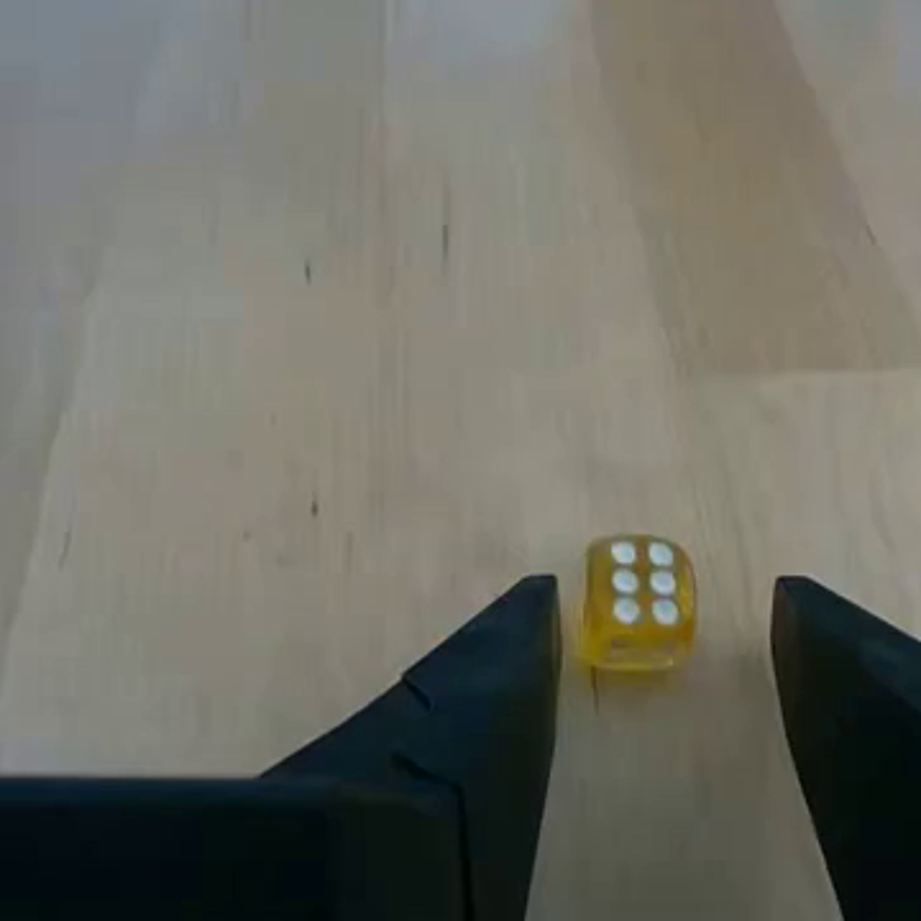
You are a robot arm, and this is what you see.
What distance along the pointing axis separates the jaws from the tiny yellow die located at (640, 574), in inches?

around 0.2 in

